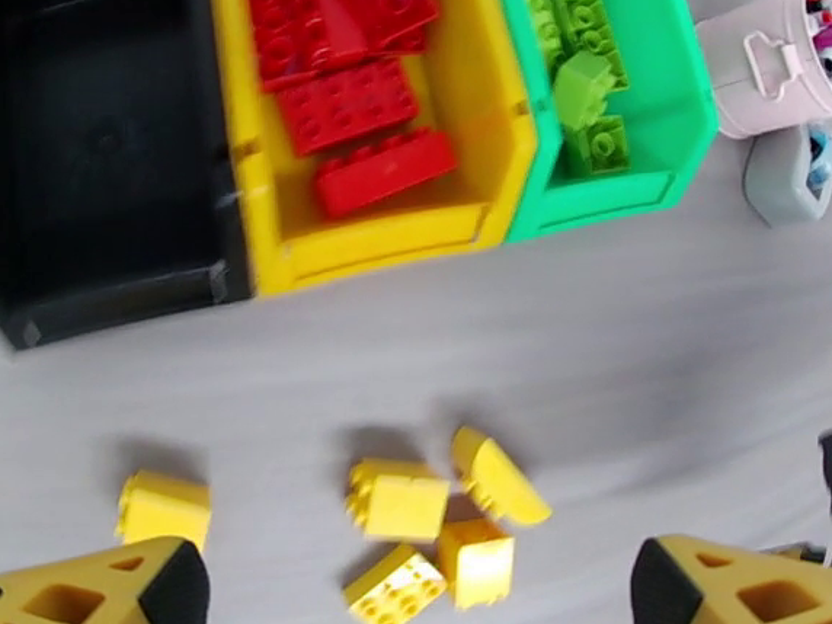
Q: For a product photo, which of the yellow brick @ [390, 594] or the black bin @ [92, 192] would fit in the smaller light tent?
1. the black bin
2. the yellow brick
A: 2
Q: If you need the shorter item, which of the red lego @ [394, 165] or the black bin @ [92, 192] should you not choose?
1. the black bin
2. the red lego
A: 1
